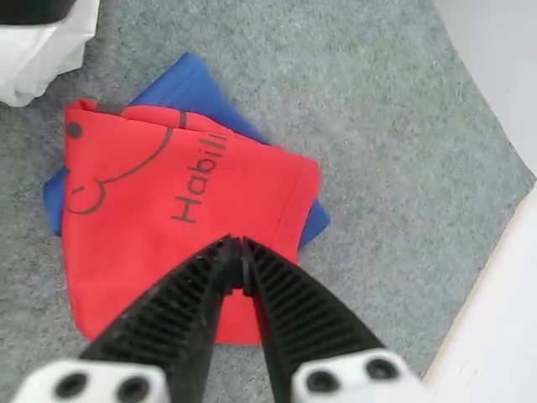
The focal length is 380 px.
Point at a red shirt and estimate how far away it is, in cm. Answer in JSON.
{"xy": [169, 211], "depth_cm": 24.7}
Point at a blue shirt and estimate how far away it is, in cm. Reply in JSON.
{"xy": [197, 80], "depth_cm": 25.7}
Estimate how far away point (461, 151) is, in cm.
41.6
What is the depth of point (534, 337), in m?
0.511
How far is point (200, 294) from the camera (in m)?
0.103
